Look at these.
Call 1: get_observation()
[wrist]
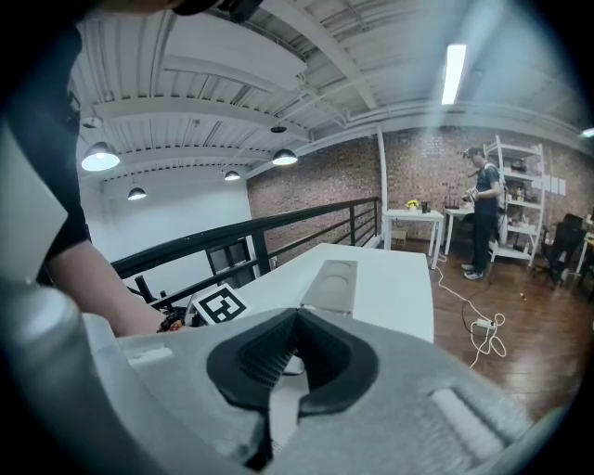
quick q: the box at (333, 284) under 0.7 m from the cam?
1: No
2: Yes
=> 2
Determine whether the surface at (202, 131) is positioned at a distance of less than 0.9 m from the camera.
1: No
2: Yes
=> 1
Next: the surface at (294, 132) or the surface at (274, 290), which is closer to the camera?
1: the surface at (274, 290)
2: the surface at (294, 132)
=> 1
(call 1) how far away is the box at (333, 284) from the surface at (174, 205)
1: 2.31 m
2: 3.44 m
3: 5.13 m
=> 3
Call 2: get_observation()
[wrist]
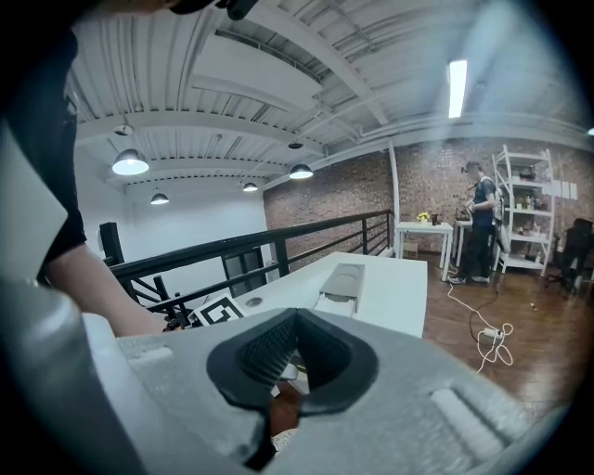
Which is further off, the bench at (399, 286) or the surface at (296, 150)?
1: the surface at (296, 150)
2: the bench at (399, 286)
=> 1
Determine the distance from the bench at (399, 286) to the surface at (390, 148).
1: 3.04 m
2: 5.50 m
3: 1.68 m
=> 1
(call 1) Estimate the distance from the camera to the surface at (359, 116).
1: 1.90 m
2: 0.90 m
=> 1
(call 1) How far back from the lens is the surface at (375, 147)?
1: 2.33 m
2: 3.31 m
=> 1
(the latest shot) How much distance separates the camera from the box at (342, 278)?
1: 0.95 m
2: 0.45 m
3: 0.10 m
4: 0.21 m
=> 2
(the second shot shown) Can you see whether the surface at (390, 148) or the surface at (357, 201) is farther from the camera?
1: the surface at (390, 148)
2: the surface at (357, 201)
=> 2
